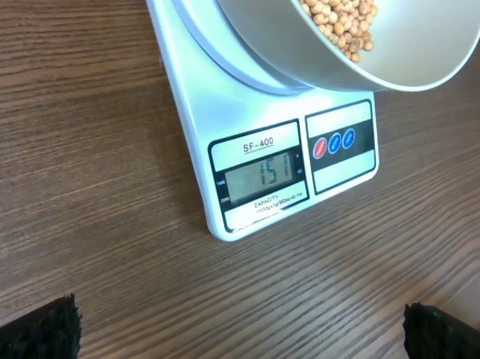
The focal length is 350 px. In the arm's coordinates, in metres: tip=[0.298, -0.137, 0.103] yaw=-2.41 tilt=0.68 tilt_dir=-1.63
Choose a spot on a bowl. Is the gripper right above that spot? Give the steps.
Bowl: at (427, 31)
Going straight down, the gripper lands at: (144, 254)
Offset right in the picture: about 0.140 m
Offset up in the picture: about 0.129 m
Picture right, in the arm's axes = (cos(yaw), sin(yaw)) = (cos(-2.41), sin(-2.41)) = (-0.744, -0.668)
Picture up, in the arm's axes = (-sin(yaw), cos(yaw)) = (0.668, -0.744)
Move = offset right * picture right + offset up * picture up = 0.140 * (-0.744, -0.668) + 0.129 * (0.668, -0.744) = (-0.018, -0.189) m
Goal = tip + move = (0.298, -0.137) + (-0.018, -0.189) = (0.280, -0.326) m
Length of the move = sqrt((-0.018)^2 + (-0.189)^2) = 0.190 m
Lined up (within 0.02 m)? 0.190 >= 0.02, so no
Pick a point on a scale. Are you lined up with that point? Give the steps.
Scale: at (283, 136)
Going straight down, the gripper lands at: (144, 254)
Offset right in the picture: about 0.079 m
Offset up in the picture: about 0.070 m
Picture right, in the arm's axes = (cos(yaw), sin(yaw)) = (cos(-2.41), sin(-2.41)) = (-0.744, -0.668)
Picture up, in the arm's axes = (-sin(yaw), cos(yaw)) = (0.668, -0.744)
Move = offset right * picture right + offset up * picture up = 0.079 * (-0.744, -0.668) + 0.070 * (0.668, -0.744) = (-0.012, -0.105) m
Goal = tip + move = (0.298, -0.137) + (-0.012, -0.105) = (0.286, -0.242) m
Length of the move = sqrt((-0.012)^2 + (-0.105)^2) = 0.106 m
Lined up (within 0.02 m)? 0.106 >= 0.02, so no
